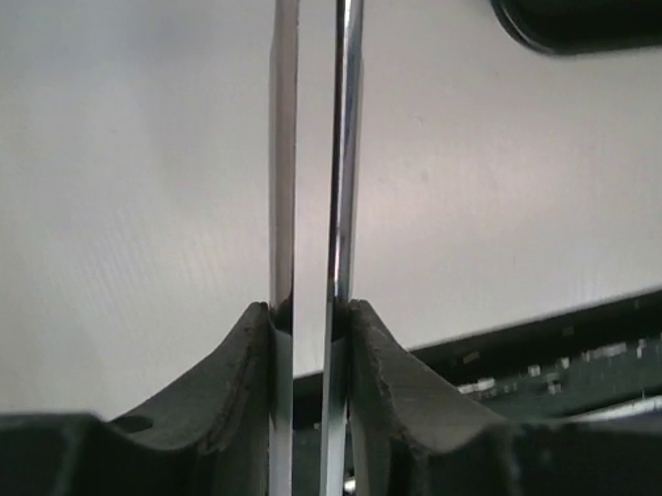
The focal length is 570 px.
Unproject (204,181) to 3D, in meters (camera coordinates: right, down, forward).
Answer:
(-0.054, -0.028, 0.240)

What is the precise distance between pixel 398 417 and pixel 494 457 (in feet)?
0.12

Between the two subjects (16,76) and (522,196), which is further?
(522,196)

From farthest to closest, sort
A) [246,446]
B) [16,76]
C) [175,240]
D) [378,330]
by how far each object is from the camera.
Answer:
[175,240] → [16,76] → [378,330] → [246,446]

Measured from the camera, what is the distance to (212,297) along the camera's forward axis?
10.45 inches

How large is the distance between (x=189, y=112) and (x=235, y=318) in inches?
3.98

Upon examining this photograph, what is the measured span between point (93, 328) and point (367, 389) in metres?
0.20

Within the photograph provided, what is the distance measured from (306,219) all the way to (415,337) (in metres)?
0.09

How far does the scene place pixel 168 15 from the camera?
20.9 centimetres

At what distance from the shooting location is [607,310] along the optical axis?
1.039 ft

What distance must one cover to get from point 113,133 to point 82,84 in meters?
0.02

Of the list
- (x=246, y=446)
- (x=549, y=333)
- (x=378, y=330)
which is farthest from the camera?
(x=549, y=333)

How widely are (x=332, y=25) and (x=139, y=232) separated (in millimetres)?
119

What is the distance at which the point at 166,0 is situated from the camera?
0.21 m

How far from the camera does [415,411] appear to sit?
0.249 feet

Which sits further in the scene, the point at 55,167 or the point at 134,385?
the point at 134,385

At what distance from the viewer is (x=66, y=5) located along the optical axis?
20.0 cm

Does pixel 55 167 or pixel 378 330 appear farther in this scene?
pixel 55 167

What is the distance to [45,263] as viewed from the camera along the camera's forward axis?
0.793 ft

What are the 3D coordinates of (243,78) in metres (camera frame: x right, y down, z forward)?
(-0.035, -0.068, 0.224)

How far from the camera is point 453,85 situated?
0.24m

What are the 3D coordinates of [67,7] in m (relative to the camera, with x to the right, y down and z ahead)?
(-0.096, -0.088, 0.201)

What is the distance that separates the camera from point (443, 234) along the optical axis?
0.899ft
